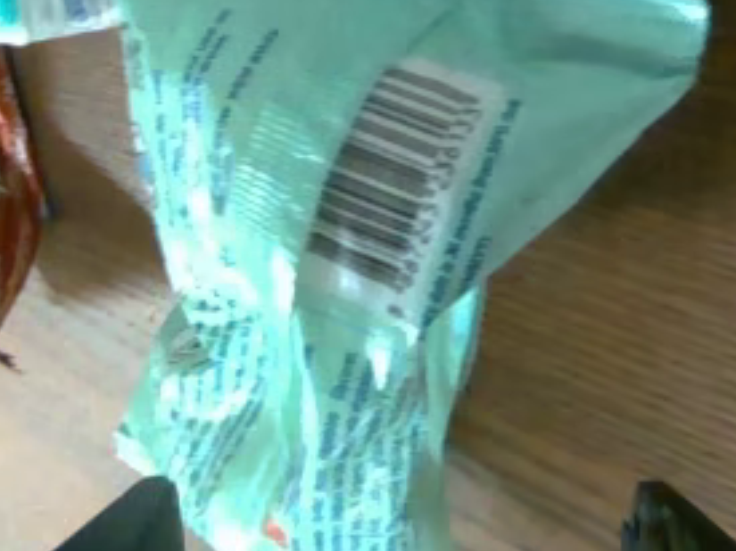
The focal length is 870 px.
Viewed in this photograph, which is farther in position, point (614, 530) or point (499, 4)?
point (614, 530)

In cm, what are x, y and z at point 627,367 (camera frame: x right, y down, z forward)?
(4.0, 1.4, 13.3)

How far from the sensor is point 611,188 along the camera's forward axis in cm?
12.2

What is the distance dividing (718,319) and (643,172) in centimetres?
2.3

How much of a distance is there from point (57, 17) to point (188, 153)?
0.051 metres

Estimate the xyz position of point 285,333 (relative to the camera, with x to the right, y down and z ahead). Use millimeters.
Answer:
(-10, 7, 112)

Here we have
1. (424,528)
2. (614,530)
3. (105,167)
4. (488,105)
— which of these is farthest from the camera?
(105,167)

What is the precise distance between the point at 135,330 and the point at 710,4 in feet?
0.514

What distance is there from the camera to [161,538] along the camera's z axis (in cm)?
9.0

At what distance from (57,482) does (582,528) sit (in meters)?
0.188

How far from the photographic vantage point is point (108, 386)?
0.236 meters

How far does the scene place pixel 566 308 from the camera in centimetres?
13.5

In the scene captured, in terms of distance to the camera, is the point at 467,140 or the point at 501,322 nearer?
the point at 467,140

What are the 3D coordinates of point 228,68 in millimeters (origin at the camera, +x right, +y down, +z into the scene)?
(-17, -26, 106)

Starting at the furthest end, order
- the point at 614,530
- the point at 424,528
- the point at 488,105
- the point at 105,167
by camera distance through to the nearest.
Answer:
1. the point at 105,167
2. the point at 614,530
3. the point at 424,528
4. the point at 488,105

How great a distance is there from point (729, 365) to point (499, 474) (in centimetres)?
5.2

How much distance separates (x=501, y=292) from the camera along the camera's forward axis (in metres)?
0.142

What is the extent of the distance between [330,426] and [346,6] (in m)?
0.053

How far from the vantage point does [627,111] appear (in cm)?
9.3

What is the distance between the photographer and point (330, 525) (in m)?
0.123

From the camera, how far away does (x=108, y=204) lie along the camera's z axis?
0.657 ft

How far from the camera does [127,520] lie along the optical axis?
8.4 centimetres

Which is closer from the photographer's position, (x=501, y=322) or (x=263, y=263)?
(x=263, y=263)
